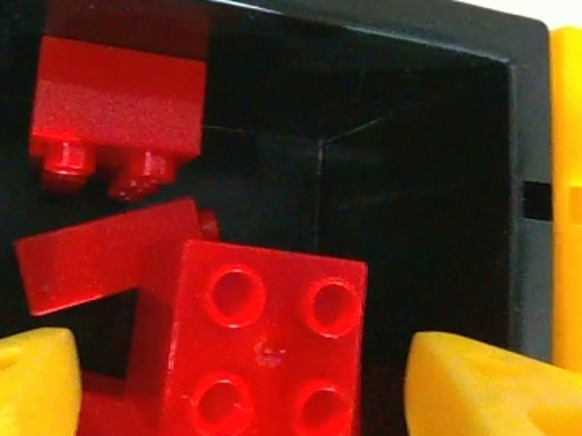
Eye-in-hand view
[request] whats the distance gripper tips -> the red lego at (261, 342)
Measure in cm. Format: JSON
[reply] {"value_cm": 0.5}
